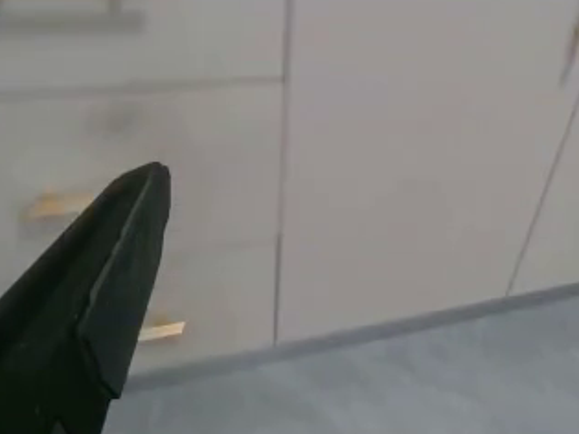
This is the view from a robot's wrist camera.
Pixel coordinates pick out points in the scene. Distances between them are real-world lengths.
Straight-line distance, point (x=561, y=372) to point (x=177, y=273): 66.5 centimeters.
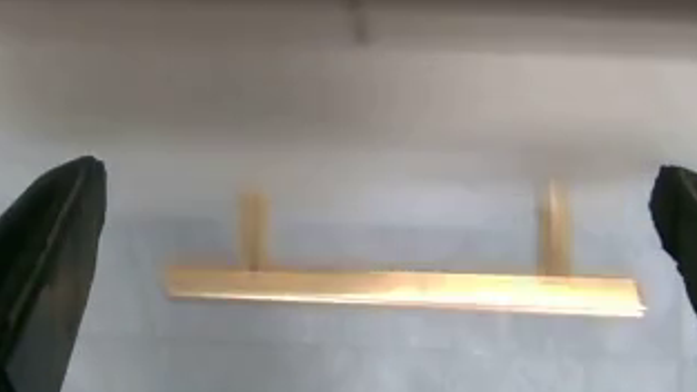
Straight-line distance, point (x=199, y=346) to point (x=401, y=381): 8.4 centimeters.
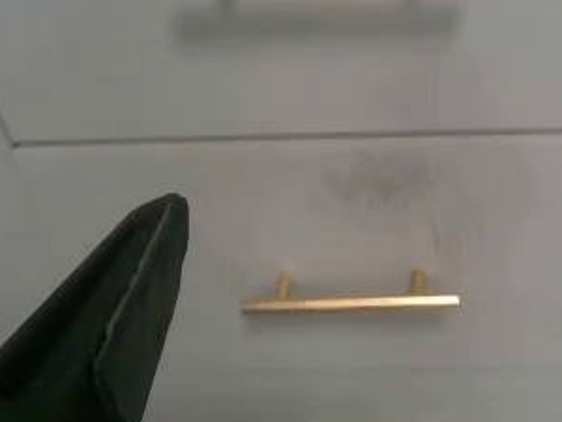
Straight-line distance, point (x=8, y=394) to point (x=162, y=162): 27.1 centimeters.
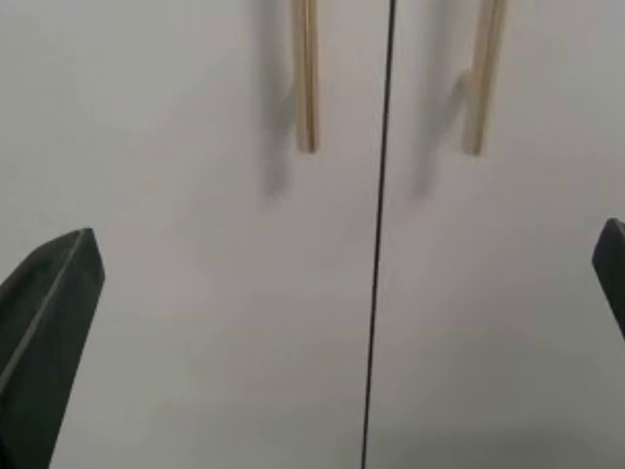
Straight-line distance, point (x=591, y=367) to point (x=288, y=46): 28.7 centimeters.
